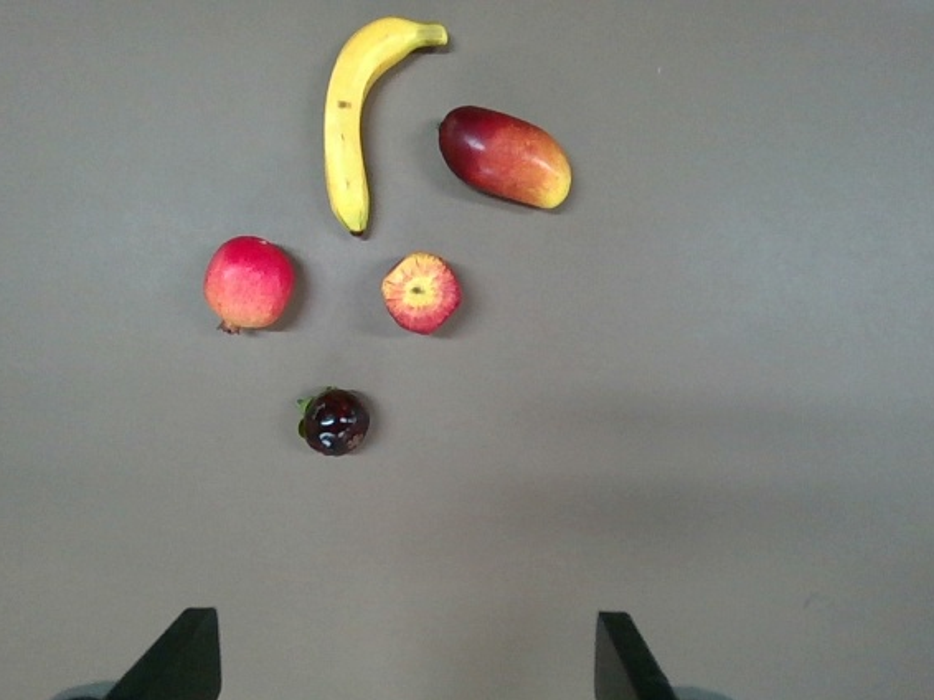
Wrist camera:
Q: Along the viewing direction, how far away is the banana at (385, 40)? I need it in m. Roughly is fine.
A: 0.54 meters, roughly.
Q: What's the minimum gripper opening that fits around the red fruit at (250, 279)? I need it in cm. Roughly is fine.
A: Approximately 7 centimeters.
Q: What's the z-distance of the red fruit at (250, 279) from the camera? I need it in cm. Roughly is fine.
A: 53 centimeters, roughly.
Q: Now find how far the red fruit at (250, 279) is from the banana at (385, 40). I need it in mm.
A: Somewhere around 233 millimeters.
